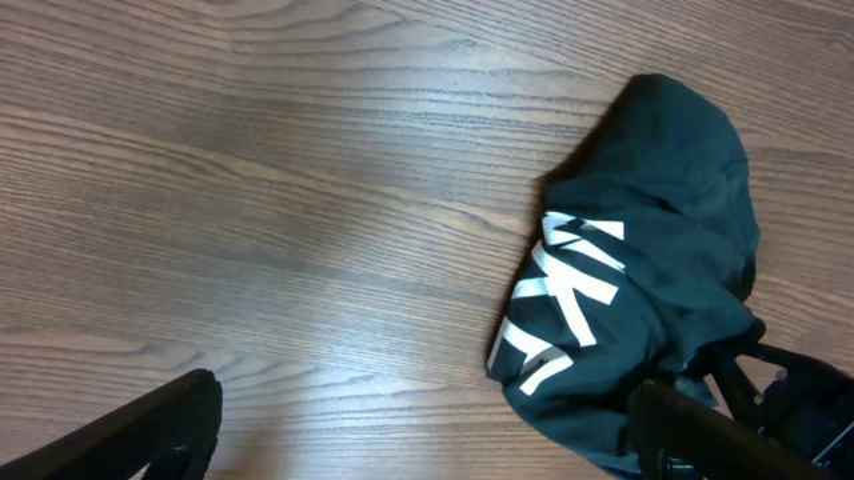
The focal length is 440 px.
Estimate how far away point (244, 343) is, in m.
0.354
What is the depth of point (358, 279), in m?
0.353
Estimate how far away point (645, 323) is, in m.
0.362
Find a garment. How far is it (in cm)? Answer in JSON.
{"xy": [635, 282], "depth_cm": 35.4}
